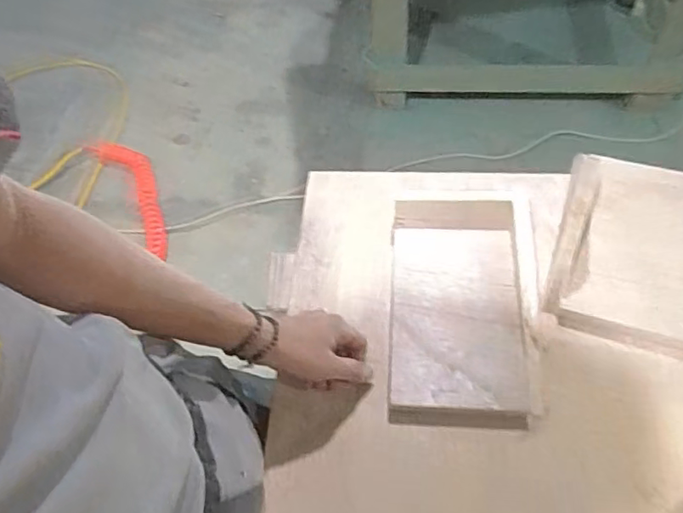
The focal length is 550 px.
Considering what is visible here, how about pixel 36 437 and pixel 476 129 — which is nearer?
pixel 36 437

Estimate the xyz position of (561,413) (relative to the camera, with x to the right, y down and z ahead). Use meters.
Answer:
(0.227, 0.162, 0.572)

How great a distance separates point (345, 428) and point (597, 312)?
1.024 feet

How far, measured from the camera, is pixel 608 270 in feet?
2.118

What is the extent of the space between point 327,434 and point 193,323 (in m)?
0.192

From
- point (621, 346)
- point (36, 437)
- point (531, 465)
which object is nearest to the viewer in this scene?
point (36, 437)

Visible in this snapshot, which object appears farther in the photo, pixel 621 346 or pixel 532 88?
pixel 532 88

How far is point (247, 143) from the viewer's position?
2354mm

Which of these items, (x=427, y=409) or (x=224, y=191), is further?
(x=224, y=191)

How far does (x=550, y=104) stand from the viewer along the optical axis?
210.6 cm

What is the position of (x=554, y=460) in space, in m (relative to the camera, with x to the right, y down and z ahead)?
(0.211, 0.203, 0.549)

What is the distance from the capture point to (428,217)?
703mm

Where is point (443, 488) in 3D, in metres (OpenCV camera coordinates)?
(0.101, 0.229, 0.545)

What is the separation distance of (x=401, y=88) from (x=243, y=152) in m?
0.708

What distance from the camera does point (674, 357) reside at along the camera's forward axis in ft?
1.934

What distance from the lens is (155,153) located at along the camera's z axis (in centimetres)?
236.1

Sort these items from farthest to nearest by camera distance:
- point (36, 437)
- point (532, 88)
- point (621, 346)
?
point (532, 88) → point (621, 346) → point (36, 437)

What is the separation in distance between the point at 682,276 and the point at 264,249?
1502 mm

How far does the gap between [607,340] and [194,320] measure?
1.451 feet

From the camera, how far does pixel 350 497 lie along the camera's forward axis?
1.803 ft

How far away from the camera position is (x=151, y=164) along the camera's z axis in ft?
7.447

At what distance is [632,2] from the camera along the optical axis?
92.74 inches

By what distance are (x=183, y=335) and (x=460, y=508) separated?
313 millimetres
